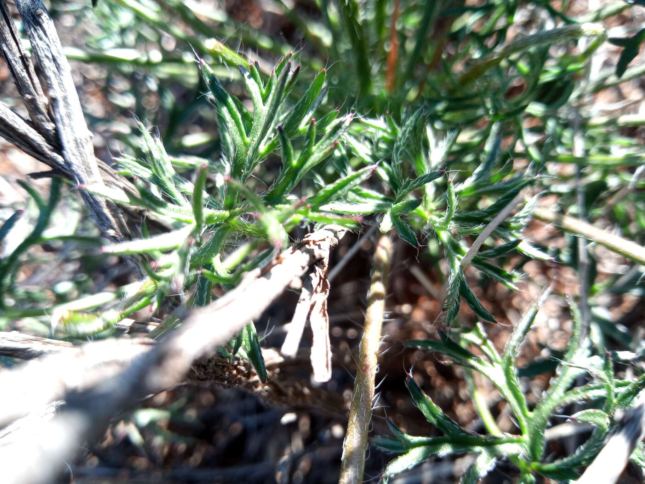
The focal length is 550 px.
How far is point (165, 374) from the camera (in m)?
0.054
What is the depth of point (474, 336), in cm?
10.1
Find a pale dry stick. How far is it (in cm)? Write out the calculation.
Pixel: (491, 228)
Edges: (461, 266), (523, 190)
Size in the image = √((523 − 461)² + (266 − 190)²) = 98 px
True size ≈ 1.6 cm
Depth = focal length × true size / size in the image = 550 × 1.6 / 98 = 9.0 cm
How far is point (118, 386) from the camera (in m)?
0.053
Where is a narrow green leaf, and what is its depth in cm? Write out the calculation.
Pixel: (522, 330)
Edges: (504, 365), (548, 288)
Size in the image = √((548 − 504)² + (365 − 288)²) = 89 px
True size ≈ 1.5 cm
Depth = focal length × true size / size in the image = 550 × 1.5 / 89 = 9.3 cm
